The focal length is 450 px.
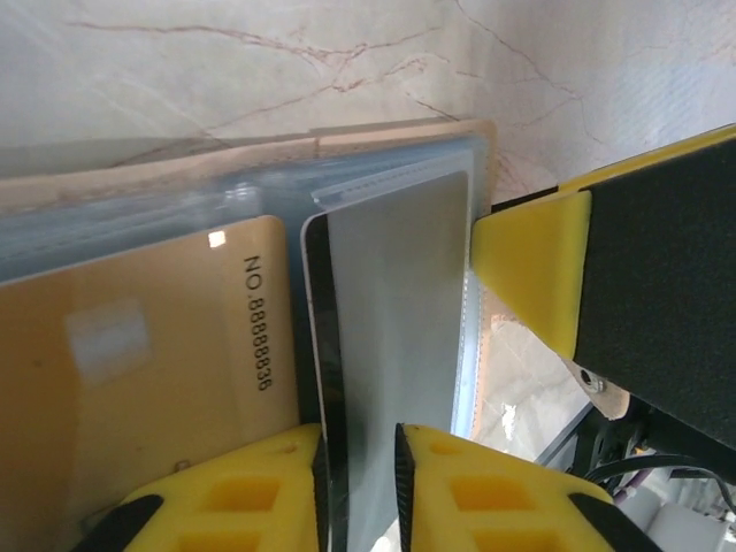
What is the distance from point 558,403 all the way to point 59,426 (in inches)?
8.39

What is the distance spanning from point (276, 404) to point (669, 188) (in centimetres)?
7.7

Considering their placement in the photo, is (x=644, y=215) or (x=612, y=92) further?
(x=612, y=92)

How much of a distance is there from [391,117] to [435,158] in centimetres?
1.4

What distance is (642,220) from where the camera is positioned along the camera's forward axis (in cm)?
7.9

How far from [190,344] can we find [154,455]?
0.018 metres

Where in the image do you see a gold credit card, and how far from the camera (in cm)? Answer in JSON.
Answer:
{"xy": [150, 344], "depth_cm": 6.3}

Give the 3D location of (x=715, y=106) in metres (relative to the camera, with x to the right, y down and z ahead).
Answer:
(0.219, -0.106, 0.276)

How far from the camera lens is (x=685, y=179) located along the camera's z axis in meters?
0.074

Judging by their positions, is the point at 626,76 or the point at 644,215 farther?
the point at 626,76

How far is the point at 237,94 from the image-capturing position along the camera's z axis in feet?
0.235

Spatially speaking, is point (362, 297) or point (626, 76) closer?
point (362, 297)

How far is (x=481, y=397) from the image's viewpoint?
0.157m

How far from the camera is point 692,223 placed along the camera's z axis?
0.074 m

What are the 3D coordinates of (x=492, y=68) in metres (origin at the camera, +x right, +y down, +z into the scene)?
(0.034, -0.053, 0.115)

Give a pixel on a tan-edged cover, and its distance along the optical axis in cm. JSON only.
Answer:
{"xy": [173, 171], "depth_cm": 6.8}

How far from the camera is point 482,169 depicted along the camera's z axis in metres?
0.120

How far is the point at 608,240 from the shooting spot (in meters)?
0.083

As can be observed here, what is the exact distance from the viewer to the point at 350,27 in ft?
0.271
